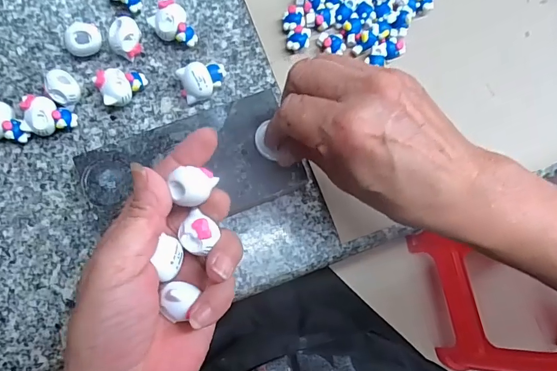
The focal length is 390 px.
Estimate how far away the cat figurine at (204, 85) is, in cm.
28.6
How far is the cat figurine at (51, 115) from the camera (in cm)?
27.4
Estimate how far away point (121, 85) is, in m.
0.27
